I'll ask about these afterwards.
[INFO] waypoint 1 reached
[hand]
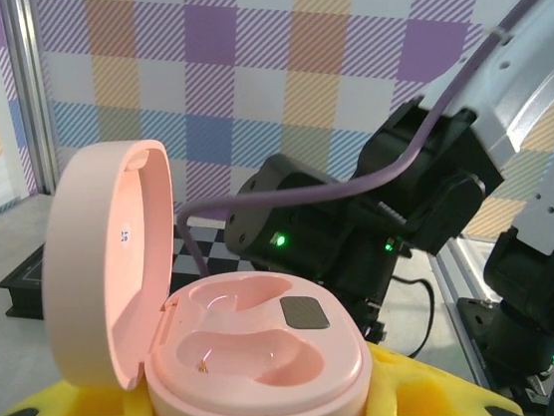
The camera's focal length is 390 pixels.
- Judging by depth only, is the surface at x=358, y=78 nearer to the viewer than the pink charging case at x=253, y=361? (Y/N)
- N.
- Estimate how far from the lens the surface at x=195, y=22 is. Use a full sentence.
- The surface at x=195, y=22 appears at a camera distance of 64.4 cm.
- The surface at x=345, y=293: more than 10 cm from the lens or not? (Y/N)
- Y.
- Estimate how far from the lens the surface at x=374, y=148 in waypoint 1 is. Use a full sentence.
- From where the picture was taken, the surface at x=374, y=148 in waypoint 1 is about 27.4 cm away.
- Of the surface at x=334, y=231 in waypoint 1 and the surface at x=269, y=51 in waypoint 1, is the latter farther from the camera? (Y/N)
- Y.
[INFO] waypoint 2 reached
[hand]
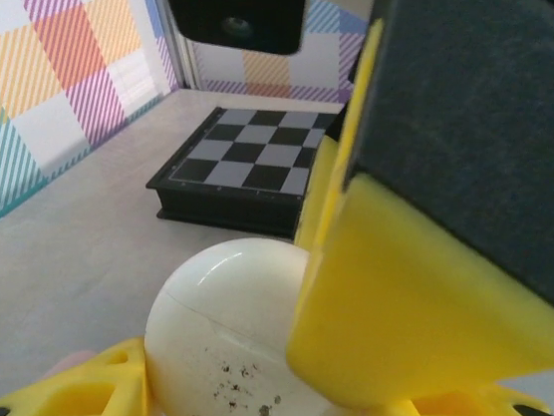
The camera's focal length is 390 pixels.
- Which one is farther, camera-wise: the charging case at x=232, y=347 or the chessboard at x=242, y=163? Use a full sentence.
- Of the charging case at x=232, y=347 and the chessboard at x=242, y=163, the one farther from the camera is the chessboard.
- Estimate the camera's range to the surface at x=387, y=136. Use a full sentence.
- From the lens, the surface at x=387, y=136 is about 4.5 cm away.
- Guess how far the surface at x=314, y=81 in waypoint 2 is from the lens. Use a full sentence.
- The surface at x=314, y=81 in waypoint 2 sits 67.4 cm from the camera.
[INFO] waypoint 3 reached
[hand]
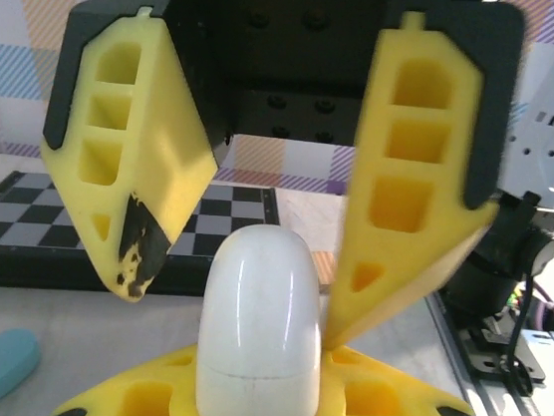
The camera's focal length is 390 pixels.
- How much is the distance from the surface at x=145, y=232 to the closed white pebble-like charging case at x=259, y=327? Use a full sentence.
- The real-world distance between the surface at x=145, y=232 and the closed white pebble-like charging case at x=259, y=327 is approximately 4.6 cm.
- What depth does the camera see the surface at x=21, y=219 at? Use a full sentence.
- The surface at x=21, y=219 is at a depth of 41.9 cm.
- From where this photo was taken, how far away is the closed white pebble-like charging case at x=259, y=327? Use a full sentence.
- The closed white pebble-like charging case at x=259, y=327 sits 5.7 cm from the camera.
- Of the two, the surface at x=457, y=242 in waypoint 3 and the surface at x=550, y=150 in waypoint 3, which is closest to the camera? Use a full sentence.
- When the surface at x=457, y=242 in waypoint 3 and the surface at x=550, y=150 in waypoint 3 are compared by distance to the camera, the closer is the surface at x=457, y=242 in waypoint 3.
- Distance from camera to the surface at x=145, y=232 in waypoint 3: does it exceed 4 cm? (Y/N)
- Y.
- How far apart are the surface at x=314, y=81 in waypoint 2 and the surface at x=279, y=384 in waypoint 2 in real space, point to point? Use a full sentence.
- The actual distance between the surface at x=314, y=81 in waypoint 2 and the surface at x=279, y=384 in waypoint 2 is close to 65.5 cm.
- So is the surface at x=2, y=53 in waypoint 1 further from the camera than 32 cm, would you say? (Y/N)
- Y.
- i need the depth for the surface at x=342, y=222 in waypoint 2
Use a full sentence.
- The distance from the camera to the surface at x=342, y=222 in waypoint 2 is 4.8 cm.
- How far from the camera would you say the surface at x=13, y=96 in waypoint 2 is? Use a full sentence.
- The camera is separated from the surface at x=13, y=96 in waypoint 2 by 47.0 cm.
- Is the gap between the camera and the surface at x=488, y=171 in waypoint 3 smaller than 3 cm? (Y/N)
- N.
